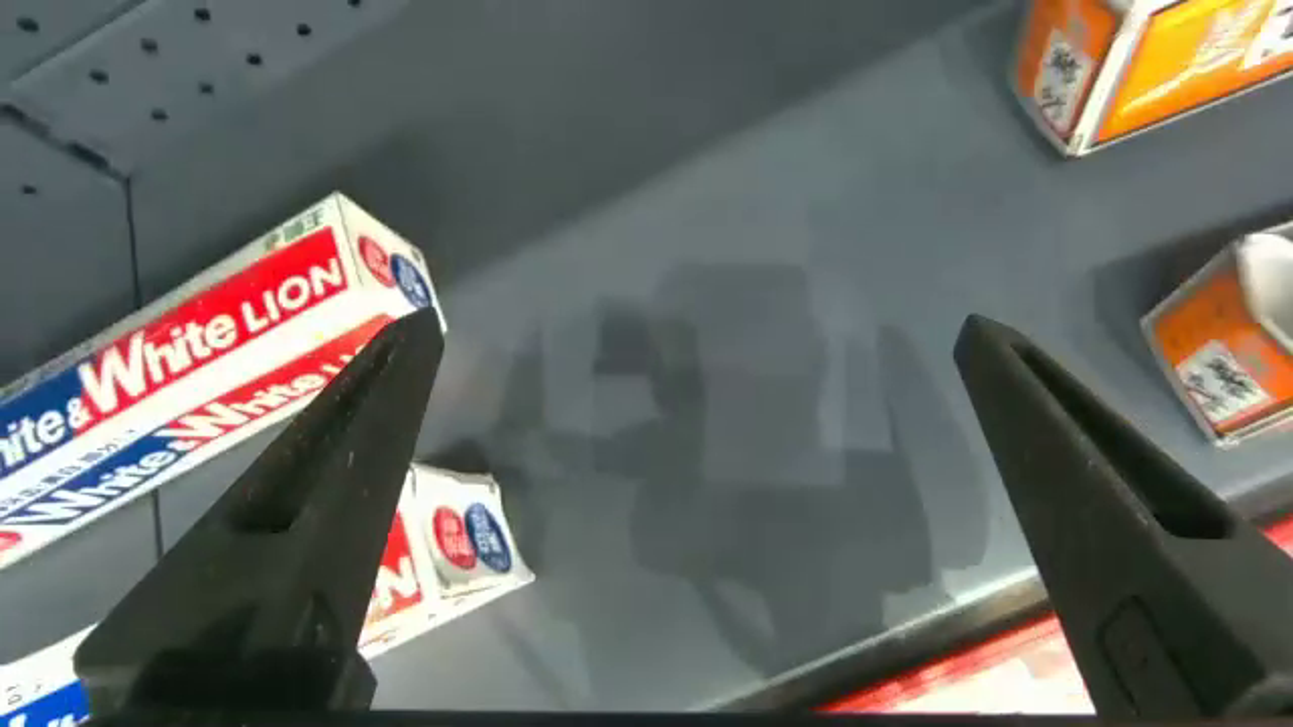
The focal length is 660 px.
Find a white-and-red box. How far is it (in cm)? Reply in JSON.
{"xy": [223, 356], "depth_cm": 18.7}
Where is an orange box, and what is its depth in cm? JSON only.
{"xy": [1219, 330], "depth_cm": 13.4}
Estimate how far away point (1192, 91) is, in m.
0.164
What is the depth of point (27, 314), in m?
0.280
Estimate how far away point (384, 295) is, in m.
0.195
